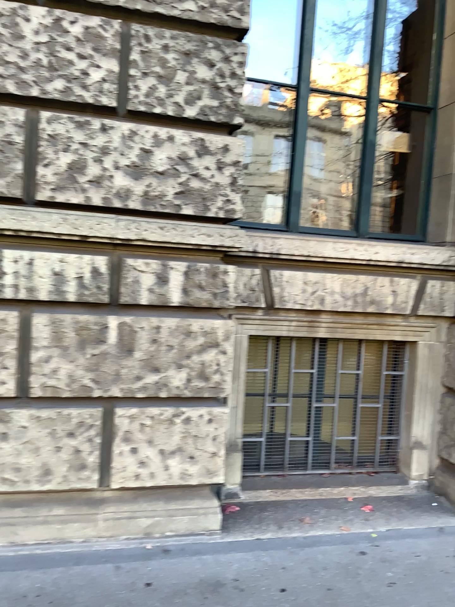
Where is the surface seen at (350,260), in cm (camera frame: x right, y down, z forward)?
(82, -24, 331)

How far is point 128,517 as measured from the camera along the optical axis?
2793 mm

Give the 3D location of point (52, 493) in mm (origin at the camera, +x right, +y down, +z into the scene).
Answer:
(-941, 1058, 2717)

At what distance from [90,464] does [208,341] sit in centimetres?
92

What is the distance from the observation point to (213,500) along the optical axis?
9.71ft

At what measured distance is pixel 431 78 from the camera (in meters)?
3.75

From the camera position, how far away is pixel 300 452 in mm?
3602

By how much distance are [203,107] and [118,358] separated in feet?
4.73

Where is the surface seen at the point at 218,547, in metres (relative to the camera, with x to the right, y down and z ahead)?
(-0.05, 1.37, 2.76)

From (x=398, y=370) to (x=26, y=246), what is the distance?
2.63 meters

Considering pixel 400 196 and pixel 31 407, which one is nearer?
pixel 31 407

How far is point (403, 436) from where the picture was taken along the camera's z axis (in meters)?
3.64

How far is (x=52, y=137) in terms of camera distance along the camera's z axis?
8.44 feet

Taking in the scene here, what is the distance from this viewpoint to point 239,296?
3.01 m

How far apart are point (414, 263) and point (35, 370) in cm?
249

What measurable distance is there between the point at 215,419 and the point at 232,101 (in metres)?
1.79

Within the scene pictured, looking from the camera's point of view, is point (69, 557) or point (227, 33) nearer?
point (69, 557)

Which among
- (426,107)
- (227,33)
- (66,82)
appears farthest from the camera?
(426,107)

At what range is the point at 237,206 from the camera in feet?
9.34

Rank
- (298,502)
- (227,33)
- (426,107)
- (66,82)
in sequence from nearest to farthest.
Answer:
(66,82) → (227,33) → (298,502) → (426,107)

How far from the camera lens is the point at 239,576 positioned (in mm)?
2535

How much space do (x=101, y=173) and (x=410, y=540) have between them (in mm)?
2726

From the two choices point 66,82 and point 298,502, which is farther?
point 298,502
